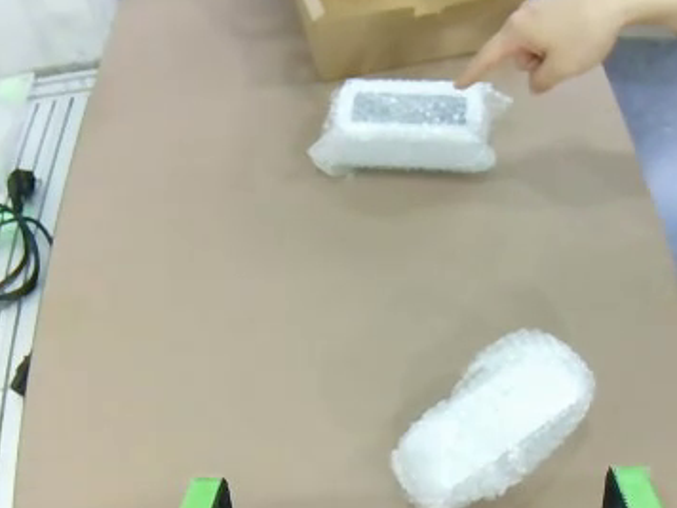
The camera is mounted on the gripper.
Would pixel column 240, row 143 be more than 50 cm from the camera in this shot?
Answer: Yes.
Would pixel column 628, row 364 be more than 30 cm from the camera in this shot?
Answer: Yes.
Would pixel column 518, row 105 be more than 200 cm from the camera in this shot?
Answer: No.
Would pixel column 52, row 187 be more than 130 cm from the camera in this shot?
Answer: No.
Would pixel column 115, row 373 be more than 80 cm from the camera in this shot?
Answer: No.
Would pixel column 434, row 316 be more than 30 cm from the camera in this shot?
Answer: Yes.
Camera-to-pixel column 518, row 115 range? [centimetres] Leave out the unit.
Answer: 70.8
